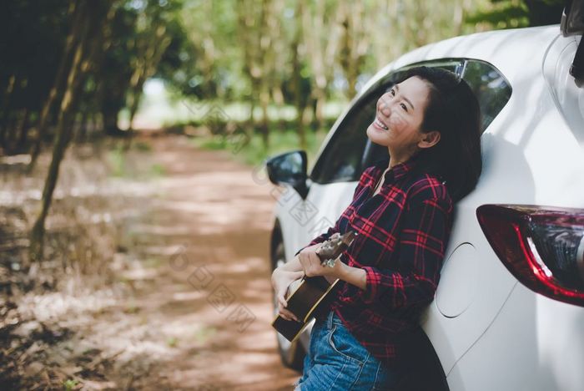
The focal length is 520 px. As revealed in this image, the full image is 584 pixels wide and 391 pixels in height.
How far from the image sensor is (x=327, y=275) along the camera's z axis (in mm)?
1669

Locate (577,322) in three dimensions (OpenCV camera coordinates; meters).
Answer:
(0.71, 0.31, 1.27)

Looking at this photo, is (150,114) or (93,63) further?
(150,114)

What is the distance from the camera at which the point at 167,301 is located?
5.34 m

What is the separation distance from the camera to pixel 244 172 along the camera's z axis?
1681 centimetres

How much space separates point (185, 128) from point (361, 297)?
37.6 metres

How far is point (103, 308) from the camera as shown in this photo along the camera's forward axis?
483cm

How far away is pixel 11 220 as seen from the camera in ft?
24.8

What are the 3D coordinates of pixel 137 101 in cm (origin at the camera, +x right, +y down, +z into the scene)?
(-626, -380, 2086)

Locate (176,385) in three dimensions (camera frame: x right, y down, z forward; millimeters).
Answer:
(-821, 1349, 3662)

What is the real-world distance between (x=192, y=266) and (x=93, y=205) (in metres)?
2.38

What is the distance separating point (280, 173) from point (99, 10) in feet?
12.9

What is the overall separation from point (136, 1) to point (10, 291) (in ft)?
45.4

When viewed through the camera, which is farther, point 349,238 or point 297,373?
point 297,373

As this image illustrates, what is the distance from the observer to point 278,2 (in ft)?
66.3

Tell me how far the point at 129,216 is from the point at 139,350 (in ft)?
18.4

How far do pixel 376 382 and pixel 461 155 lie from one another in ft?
2.67

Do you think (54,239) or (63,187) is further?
(63,187)

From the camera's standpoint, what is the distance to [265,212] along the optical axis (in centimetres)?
1058

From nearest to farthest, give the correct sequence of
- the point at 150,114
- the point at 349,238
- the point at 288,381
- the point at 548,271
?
1. the point at 548,271
2. the point at 349,238
3. the point at 288,381
4. the point at 150,114

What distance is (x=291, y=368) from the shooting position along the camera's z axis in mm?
3949

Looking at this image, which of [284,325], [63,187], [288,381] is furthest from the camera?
[63,187]

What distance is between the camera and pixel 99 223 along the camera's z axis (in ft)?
24.3
